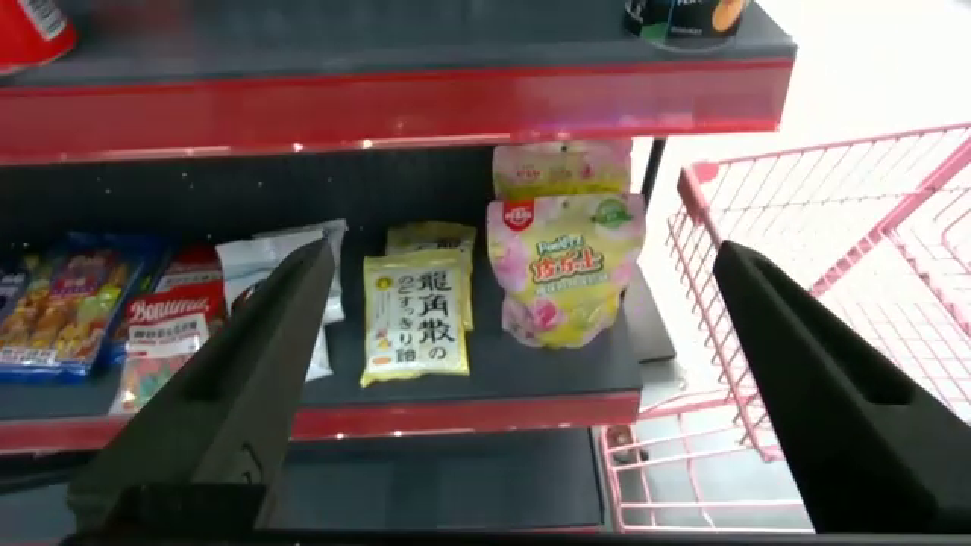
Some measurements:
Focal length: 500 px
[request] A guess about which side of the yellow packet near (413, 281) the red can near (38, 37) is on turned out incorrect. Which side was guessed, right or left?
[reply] right
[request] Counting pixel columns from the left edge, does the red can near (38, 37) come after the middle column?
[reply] no
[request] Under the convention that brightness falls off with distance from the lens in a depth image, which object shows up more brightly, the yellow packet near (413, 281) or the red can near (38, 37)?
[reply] the red can
